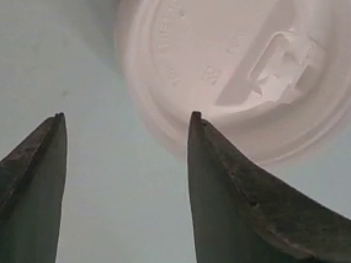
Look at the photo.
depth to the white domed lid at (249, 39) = 7.9 inches.
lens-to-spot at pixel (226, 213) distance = 3.6 inches.
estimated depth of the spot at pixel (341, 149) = 10.5 inches.
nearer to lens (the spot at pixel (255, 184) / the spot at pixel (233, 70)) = The spot at pixel (255, 184).
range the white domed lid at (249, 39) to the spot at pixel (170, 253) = 4.6 inches.
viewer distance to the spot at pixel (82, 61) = 8.7 inches.
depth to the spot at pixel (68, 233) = 9.7 inches.
